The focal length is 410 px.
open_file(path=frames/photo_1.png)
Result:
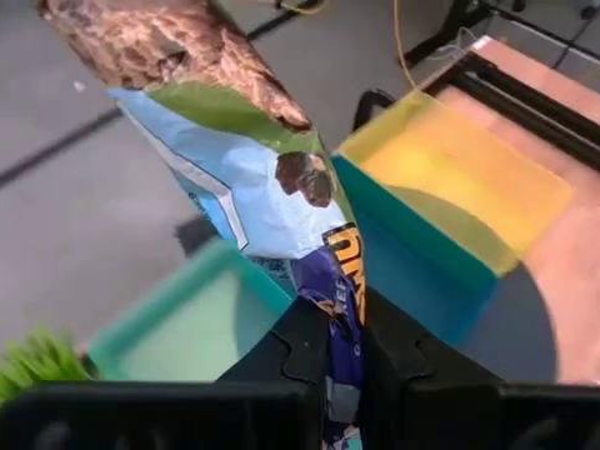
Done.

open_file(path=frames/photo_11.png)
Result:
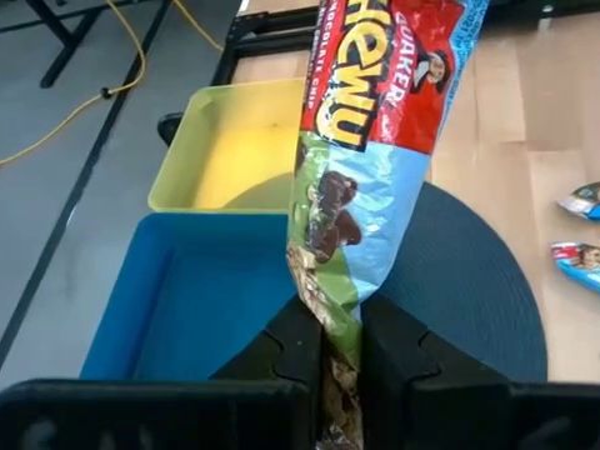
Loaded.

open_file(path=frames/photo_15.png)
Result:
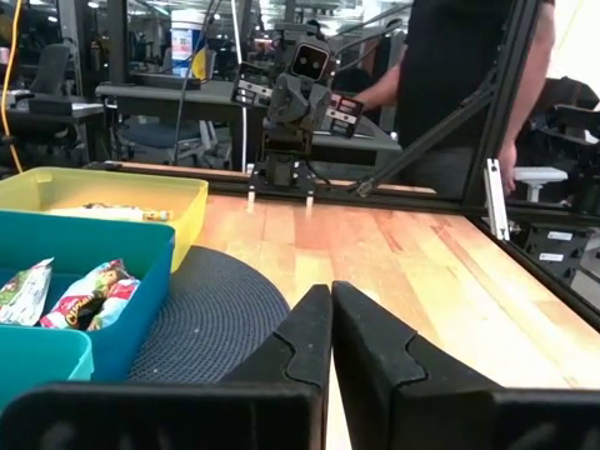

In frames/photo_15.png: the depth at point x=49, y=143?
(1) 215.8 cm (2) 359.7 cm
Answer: (1) 215.8 cm
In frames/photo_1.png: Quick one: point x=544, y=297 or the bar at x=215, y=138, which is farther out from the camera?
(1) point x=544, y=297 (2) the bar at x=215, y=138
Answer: (1) point x=544, y=297
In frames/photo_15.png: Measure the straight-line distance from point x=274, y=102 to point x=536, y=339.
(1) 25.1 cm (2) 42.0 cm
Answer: (2) 42.0 cm
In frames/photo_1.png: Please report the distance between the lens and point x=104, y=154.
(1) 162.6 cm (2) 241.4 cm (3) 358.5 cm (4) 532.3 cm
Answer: (1) 162.6 cm
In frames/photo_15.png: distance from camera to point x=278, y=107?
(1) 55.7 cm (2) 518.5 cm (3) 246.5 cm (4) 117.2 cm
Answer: (1) 55.7 cm
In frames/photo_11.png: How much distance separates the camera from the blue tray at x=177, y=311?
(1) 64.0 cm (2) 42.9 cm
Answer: (2) 42.9 cm
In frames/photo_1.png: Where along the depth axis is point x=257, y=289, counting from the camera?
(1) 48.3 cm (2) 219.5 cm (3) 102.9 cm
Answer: (1) 48.3 cm
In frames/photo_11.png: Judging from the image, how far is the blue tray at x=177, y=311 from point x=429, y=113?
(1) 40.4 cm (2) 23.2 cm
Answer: (1) 40.4 cm
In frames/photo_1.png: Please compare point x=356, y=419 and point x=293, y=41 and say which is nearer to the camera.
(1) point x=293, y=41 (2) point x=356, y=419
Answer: (2) point x=356, y=419
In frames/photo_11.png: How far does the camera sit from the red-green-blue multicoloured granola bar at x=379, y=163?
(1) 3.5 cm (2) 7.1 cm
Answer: (2) 7.1 cm
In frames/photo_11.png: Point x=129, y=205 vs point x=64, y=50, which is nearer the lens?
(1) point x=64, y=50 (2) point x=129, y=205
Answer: (2) point x=129, y=205
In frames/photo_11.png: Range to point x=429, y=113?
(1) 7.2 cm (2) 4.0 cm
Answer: (1) 7.2 cm
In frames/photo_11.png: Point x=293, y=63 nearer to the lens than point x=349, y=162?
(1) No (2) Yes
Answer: (1) No
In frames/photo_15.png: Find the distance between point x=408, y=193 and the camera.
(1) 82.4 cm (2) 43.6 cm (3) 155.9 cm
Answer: (1) 82.4 cm
